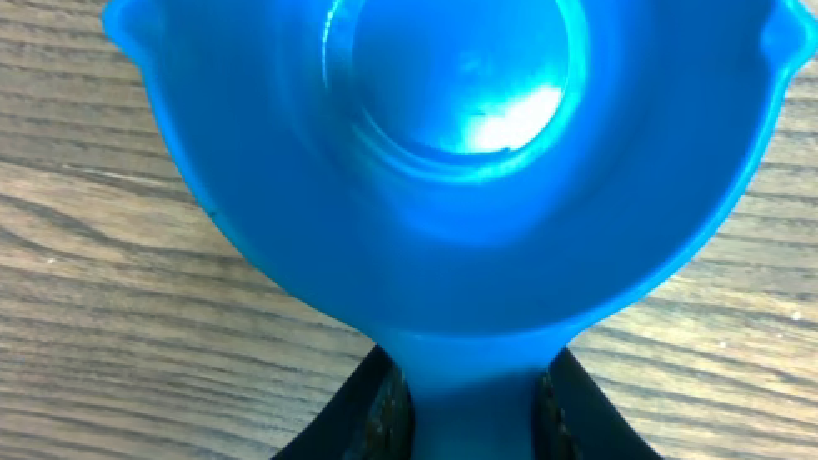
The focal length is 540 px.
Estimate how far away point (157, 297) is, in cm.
11.9
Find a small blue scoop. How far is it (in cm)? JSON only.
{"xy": [468, 52], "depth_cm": 11.2}
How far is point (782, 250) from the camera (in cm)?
12.8
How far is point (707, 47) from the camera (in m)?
0.086
